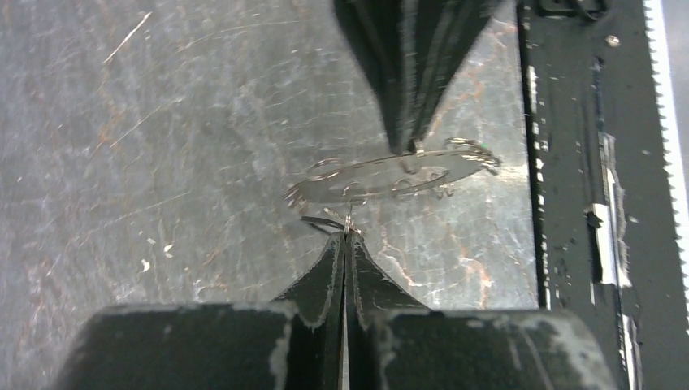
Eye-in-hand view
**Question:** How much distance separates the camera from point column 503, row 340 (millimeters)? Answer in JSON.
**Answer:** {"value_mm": 31}

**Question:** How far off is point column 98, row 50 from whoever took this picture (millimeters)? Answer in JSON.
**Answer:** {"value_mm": 352}

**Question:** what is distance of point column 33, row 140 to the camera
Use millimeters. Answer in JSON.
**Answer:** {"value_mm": 341}

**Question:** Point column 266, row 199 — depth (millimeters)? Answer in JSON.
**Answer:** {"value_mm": 324}

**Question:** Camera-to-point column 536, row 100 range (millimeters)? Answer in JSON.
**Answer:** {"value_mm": 327}

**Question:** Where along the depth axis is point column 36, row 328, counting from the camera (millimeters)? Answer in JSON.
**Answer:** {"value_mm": 314}

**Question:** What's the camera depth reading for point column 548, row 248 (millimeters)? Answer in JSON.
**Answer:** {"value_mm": 308}

